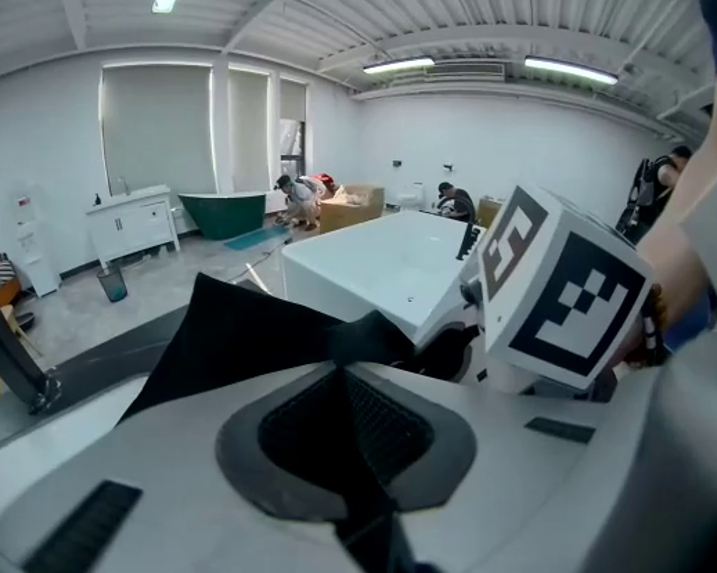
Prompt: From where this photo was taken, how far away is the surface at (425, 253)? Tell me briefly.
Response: 1.73m.

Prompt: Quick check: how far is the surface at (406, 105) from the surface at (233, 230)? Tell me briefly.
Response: Just about 4.22m.

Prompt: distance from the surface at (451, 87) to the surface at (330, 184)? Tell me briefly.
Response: I get 2.83m.

